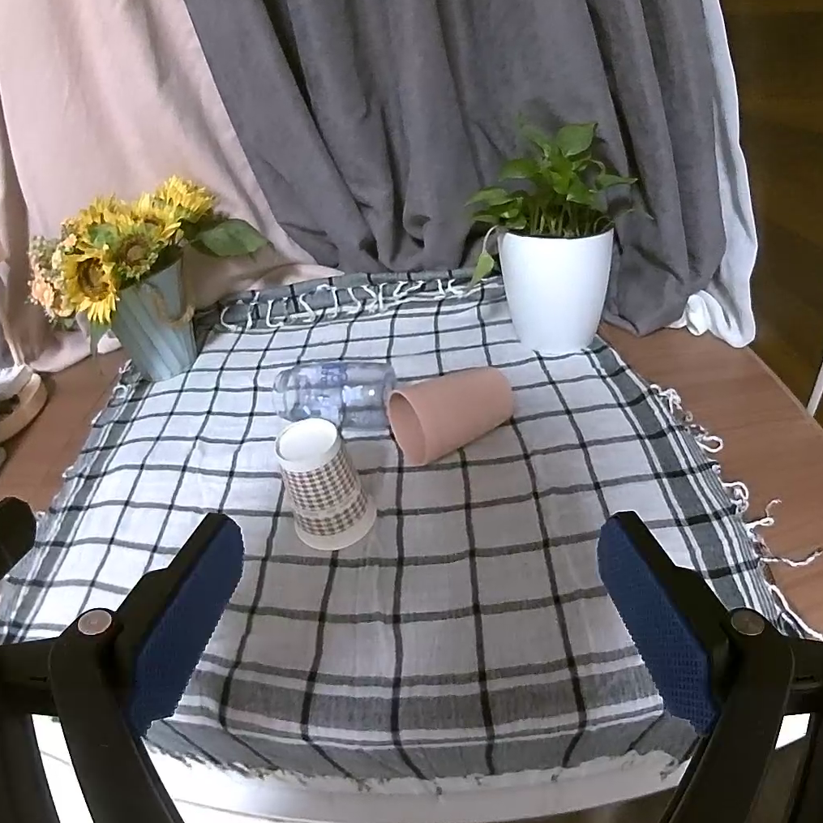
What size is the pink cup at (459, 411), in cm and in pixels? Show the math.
Physical size ≈ 12.3 cm
Edge pixels: (392, 431), (513, 396)
Size in pixels = √((513 - 392)² + (431 - 396)²) = 126 px
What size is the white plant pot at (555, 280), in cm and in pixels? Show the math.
Physical size ≈ 12.1 cm
Edge pixels: (506, 294), (606, 292)
Size in pixels = √((606 - 506)² + (294 - 292)²) = 100 px
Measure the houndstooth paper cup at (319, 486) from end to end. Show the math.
Physical size ≈ 10.9 cm
Edge pixels: (289, 425), (348, 544)
Size in pixels = √((348 - 289)² + (544 - 425)²) = 133 px
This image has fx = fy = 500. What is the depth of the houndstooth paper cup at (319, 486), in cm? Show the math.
Distance = focal length · physical size / size in pixels = 500 · 10.9 / 133 = 41.0 cm
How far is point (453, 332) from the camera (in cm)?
67.8
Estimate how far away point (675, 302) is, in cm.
58.6
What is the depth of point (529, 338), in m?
0.616
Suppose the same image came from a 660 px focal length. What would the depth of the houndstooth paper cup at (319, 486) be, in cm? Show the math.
Distance = focal length · physical size / size in pixels = 660 · 10.9 / 133 = 54.1 cm
